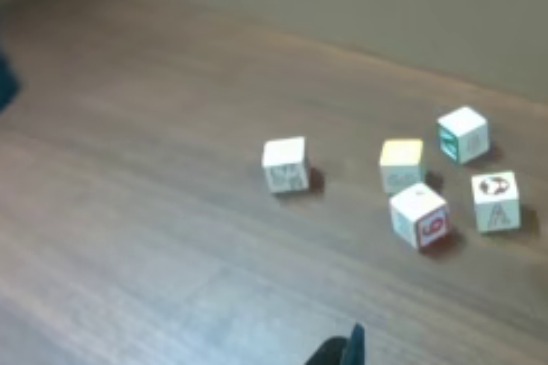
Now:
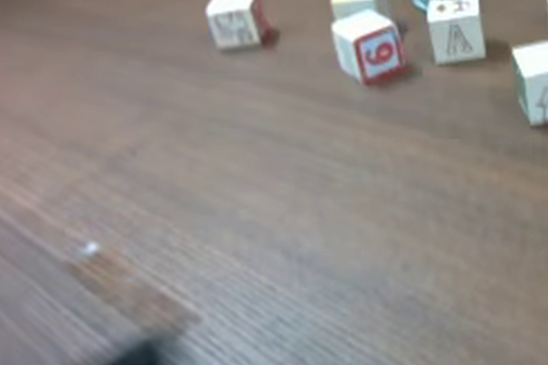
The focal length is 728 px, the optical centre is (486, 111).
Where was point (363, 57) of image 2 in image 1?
[420, 231]
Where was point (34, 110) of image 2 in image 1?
[110, 259]
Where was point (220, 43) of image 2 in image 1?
[272, 188]
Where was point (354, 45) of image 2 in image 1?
[414, 224]
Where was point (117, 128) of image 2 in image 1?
[202, 290]
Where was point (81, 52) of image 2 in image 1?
[131, 181]
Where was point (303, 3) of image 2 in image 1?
[335, 135]
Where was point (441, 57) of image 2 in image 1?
[483, 227]
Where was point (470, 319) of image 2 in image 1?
out of view
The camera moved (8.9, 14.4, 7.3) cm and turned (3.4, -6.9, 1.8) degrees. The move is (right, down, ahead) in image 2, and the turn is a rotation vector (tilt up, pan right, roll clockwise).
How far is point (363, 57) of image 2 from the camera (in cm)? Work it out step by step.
Match in image 1: (420, 231)
Lens distortion: small
Corrected for the turn = (420, 231) rotated by (-3.4, 6.9, -1.8) degrees = (512, 276)
Shift in y = 276 - 57 = 219 px
Pixels from centre = 276 - 111 = 165 px
Depth = (focal length × move down - pixels from centre × move ahead) / shift = (728 × 14.4 - 165 × 7.3) / 219 = (10483.2 - 1204.5) / 219 = 9278.7 / 219 = 42.4 cm
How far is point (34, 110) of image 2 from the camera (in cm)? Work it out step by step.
Match in image 1: (110, 259)
Lens distortion: small
Corrected for the turn = (110, 259) rotated by (-3.4, 6.9, -1.8) degrees = (216, 306)
Shift in y = 306 - 110 = 196 px
Pixels from centre = 306 - 111 = 195 px
Depth = (focal length × move down - pixels from centre × move ahead) / shift = (728 × 14.4 - 195 × 7.3) / 196 = (10483.2 - 1423.5) / 196 = 9059.7 / 196 = 46.2 cm
